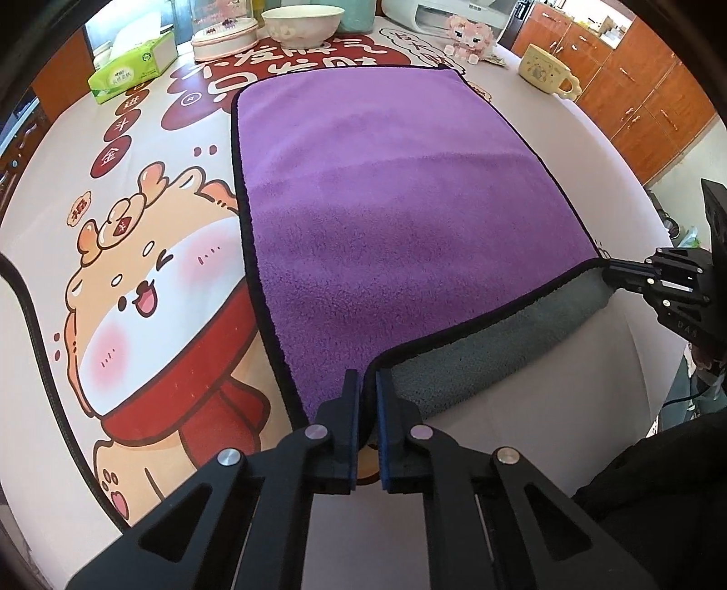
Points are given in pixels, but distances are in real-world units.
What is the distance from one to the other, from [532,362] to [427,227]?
11.1cm

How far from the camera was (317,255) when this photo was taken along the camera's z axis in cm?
15.1

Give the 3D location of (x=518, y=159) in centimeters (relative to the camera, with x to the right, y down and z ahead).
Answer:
(15.4, -14.6, 21.5)

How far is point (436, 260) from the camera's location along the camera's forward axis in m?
0.161

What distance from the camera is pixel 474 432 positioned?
0.452ft

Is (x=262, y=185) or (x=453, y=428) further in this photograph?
(x=262, y=185)

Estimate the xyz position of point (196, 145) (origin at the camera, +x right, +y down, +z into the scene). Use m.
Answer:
(-0.139, -0.136, 0.174)

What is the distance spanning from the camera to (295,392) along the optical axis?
0.416ft

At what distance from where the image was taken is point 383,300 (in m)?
0.147

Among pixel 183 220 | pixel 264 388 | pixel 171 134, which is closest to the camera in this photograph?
pixel 264 388

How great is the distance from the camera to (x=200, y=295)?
0.140 m

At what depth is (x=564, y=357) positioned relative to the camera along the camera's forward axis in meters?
0.161

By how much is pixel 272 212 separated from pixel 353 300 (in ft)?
0.244

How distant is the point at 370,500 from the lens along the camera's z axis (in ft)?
0.394

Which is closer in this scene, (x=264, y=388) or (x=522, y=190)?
(x=264, y=388)

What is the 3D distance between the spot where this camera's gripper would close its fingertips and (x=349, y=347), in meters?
0.018

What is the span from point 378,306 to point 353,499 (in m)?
0.104

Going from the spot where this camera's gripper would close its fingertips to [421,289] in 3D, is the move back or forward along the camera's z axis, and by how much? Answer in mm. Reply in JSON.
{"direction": "forward", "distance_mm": 22}

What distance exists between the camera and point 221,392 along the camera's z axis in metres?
0.127

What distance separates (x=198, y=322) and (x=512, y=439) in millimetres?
195

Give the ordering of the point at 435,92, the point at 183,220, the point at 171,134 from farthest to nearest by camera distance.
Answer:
the point at 435,92 > the point at 171,134 > the point at 183,220

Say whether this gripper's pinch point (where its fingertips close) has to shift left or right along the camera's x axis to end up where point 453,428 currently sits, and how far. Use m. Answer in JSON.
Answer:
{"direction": "right", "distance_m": 0.050}

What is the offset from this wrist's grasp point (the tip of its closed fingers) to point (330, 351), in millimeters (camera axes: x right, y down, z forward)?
(-15, -13, 5)

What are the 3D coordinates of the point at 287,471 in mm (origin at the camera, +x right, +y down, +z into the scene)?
(-19, 42, 61)

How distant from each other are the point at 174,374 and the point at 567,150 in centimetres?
47.8

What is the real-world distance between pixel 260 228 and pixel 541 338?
18.9cm

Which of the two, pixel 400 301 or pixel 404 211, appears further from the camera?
pixel 404 211
